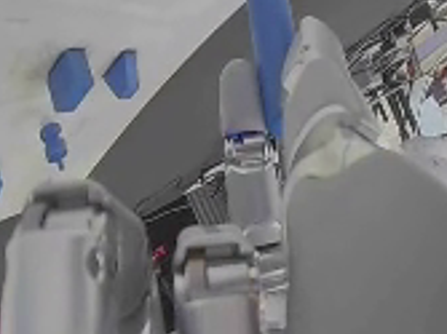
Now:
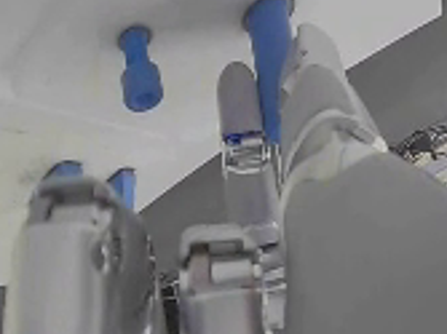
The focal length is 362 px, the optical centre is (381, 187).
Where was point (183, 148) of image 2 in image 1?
[182, 24]
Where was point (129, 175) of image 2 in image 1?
[131, 58]
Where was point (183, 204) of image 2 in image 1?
[188, 90]
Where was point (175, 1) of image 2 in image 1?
out of view
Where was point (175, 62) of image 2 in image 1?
out of view
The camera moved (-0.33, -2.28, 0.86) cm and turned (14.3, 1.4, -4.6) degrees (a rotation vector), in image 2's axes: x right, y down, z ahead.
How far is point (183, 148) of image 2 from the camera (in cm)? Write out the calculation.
Same point in image 1: (182, 24)
Lens distortion: too large to triangulate
Estimated depth: about 19.7 cm
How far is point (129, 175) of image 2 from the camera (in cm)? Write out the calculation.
Same point in image 1: (131, 58)
Lens distortion: too large to triangulate
Estimated depth: about 17.1 cm
